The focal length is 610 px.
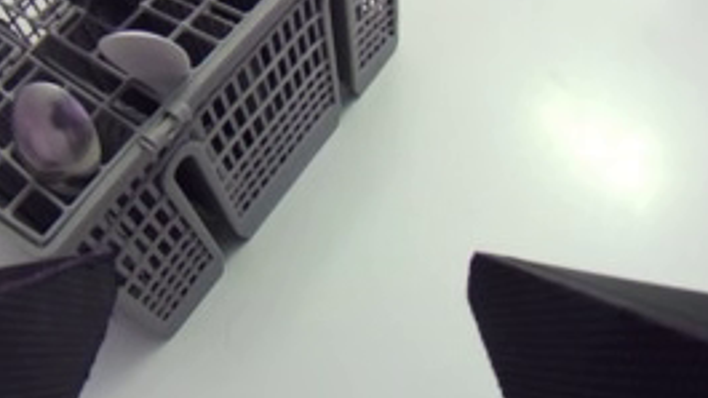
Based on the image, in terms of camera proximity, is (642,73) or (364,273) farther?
(642,73)

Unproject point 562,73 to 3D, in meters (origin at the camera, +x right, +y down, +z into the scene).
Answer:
(0.120, -0.068, 0.327)

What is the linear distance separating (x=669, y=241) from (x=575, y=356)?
0.777 ft

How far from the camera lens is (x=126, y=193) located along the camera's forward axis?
0.625 ft

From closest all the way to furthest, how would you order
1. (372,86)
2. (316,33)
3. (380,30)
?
(316,33)
(380,30)
(372,86)

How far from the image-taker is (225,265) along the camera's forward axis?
0.288 m

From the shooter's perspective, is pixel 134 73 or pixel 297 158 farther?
pixel 297 158

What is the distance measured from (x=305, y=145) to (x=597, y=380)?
234 millimetres

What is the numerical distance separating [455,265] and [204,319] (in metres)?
0.120

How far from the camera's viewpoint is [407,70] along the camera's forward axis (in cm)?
33.4

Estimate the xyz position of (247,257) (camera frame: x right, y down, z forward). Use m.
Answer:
(-0.051, 0.029, 0.290)

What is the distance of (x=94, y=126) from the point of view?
183mm

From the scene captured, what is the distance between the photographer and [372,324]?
0.272 m

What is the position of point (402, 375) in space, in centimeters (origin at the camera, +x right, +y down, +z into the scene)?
(2.2, 7.8, 26.0)

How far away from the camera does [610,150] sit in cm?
30.2

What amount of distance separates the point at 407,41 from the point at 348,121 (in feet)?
0.213

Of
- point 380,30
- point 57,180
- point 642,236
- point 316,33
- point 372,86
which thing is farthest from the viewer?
point 372,86

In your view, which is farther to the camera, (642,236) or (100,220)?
(642,236)

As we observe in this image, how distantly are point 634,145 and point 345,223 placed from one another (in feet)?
0.526

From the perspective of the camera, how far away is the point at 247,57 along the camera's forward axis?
0.684ft

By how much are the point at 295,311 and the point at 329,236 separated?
1.59 inches

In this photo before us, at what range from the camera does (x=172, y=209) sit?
0.727 feet

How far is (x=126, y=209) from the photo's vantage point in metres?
0.195
